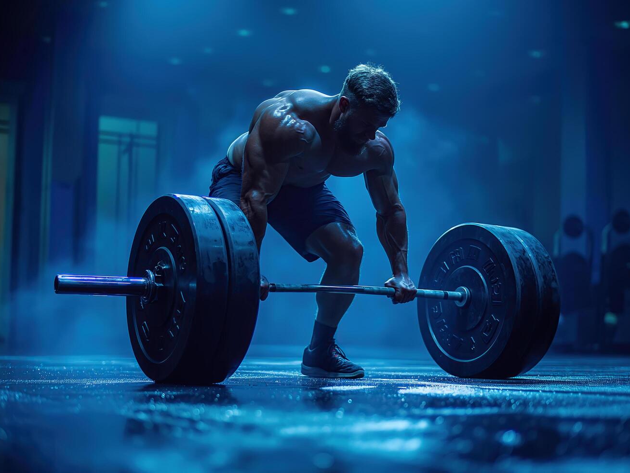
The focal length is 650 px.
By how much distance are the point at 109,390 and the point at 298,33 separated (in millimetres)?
4760

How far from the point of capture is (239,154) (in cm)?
251

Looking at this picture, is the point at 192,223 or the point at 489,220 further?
the point at 489,220

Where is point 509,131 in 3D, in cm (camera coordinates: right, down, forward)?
(180, -97, 598)

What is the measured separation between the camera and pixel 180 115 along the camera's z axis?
18.5 feet

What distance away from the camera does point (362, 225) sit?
6187 millimetres

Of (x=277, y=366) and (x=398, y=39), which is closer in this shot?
(x=277, y=366)

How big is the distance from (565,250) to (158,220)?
4361 mm

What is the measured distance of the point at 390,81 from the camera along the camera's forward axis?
2246 millimetres

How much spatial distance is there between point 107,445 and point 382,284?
5403mm

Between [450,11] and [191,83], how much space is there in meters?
2.39

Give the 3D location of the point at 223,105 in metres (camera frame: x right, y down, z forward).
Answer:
(-0.82, -1.17, 5.80)

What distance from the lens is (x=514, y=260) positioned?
2229 millimetres

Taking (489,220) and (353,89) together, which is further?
(489,220)

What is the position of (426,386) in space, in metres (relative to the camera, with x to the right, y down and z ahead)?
(0.31, 0.42, 1.81)

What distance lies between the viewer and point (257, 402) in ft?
4.31

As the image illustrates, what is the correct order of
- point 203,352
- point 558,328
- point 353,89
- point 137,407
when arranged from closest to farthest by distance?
point 137,407 < point 203,352 < point 353,89 < point 558,328

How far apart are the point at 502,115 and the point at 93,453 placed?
5.77 m

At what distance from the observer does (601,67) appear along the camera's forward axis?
5.62 meters

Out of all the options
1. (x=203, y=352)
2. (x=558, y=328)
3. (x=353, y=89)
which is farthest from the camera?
(x=558, y=328)

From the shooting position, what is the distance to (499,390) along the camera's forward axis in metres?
1.72

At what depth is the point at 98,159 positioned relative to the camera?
5.23 meters

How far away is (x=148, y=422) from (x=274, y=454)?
1.07 ft
